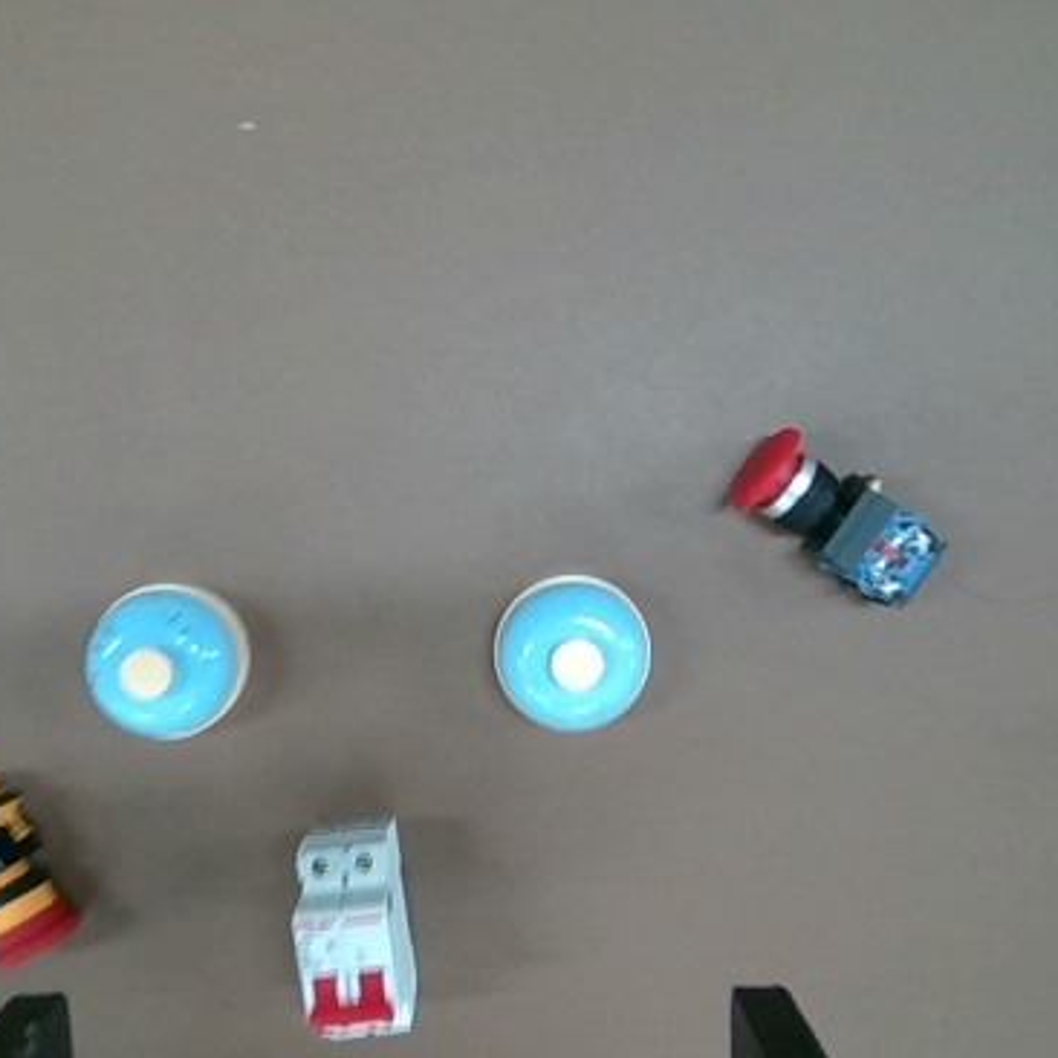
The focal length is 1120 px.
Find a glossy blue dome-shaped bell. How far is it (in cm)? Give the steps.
Position in the image: (573, 634)
Endpoints: (495, 653), (648, 653)
Size in pixels = 648 - 495 = 153 px
Physical size ≈ 6.0 cm
Depth = focal length × physical size / size in pixels = 1120 × 6.0 / 153 = 43.9 cm
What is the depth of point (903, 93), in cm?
44.1
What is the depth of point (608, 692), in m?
0.433
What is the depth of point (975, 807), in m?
0.470
